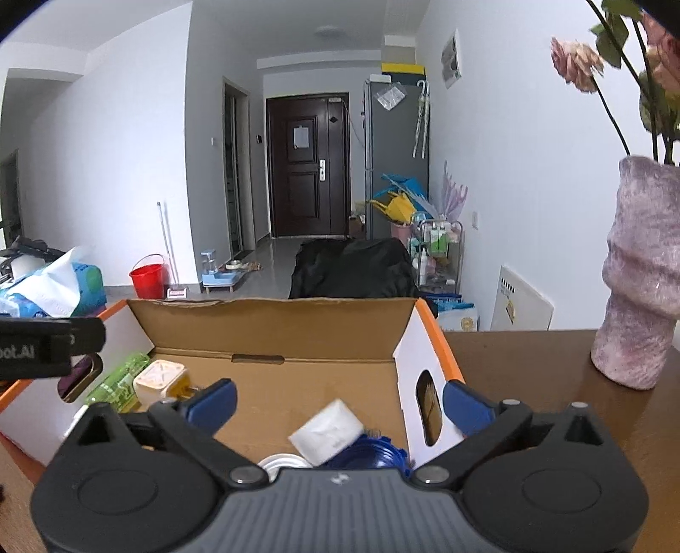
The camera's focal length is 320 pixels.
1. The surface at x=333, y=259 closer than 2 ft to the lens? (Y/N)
N
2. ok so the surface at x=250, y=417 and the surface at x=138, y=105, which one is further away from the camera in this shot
The surface at x=138, y=105
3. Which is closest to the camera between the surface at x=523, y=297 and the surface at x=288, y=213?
The surface at x=523, y=297
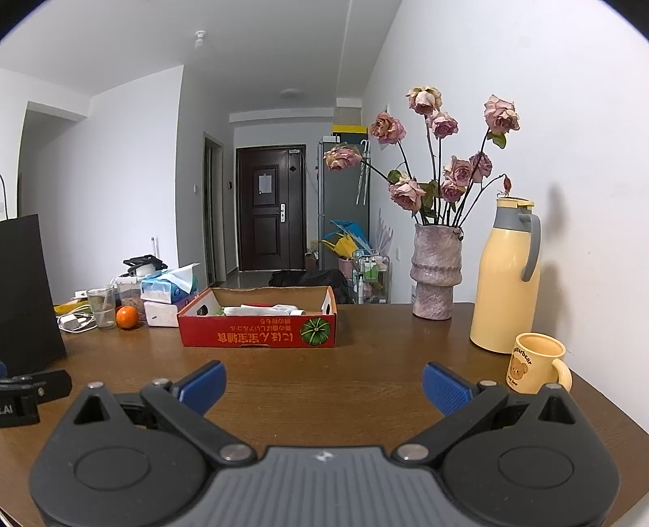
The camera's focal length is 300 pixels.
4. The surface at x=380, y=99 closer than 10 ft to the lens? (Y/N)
Y
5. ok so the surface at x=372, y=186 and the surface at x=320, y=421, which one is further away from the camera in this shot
The surface at x=372, y=186
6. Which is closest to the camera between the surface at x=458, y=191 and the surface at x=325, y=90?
The surface at x=458, y=191
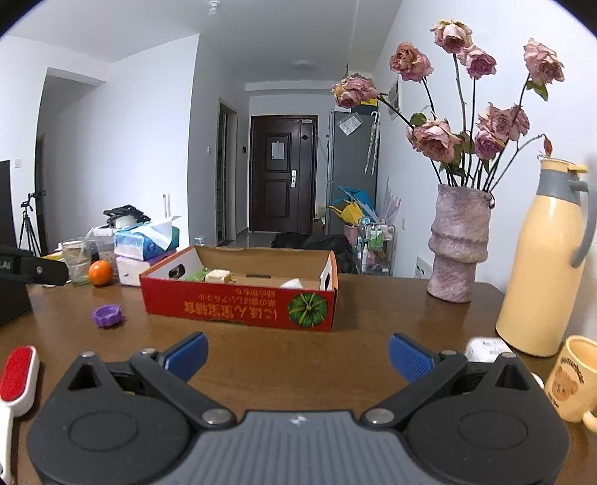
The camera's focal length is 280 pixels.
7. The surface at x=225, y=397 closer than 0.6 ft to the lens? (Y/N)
N
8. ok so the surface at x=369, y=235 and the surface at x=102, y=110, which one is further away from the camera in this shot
The surface at x=102, y=110
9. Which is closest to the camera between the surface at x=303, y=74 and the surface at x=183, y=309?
The surface at x=183, y=309
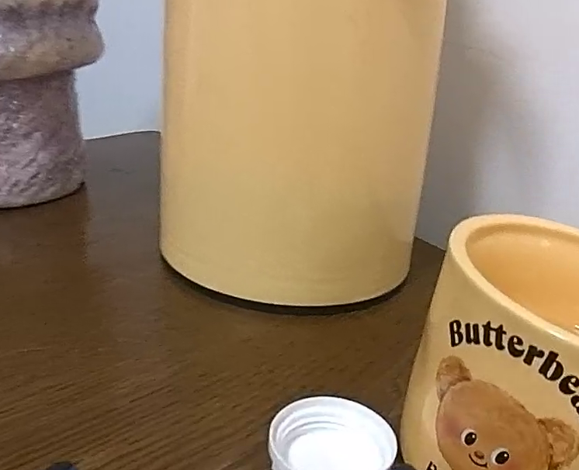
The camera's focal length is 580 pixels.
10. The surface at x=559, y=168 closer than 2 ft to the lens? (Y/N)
Y
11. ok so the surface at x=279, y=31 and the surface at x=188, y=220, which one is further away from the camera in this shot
The surface at x=188, y=220
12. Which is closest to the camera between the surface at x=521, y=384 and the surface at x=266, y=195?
The surface at x=521, y=384
